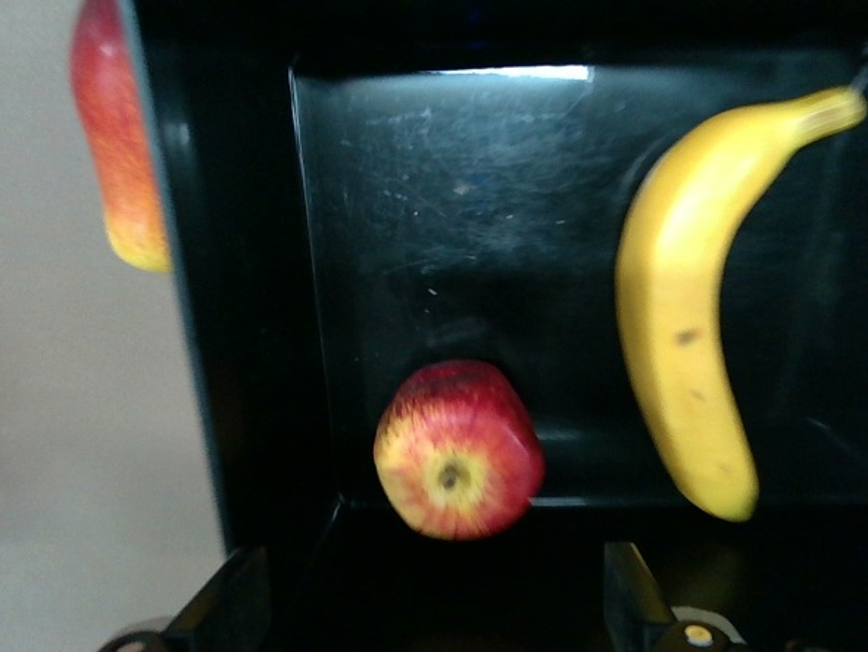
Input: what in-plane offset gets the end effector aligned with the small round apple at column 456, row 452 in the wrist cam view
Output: Right: 0.003 meters and up: 0.015 meters
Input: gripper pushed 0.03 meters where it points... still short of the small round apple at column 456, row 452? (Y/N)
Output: Y
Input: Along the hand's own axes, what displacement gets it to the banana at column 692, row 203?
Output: Right: 0.093 meters, up: 0.110 meters and forward: 0.064 meters
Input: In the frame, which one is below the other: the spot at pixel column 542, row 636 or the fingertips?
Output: The spot at pixel column 542, row 636
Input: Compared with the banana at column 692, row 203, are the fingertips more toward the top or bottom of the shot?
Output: Bottom
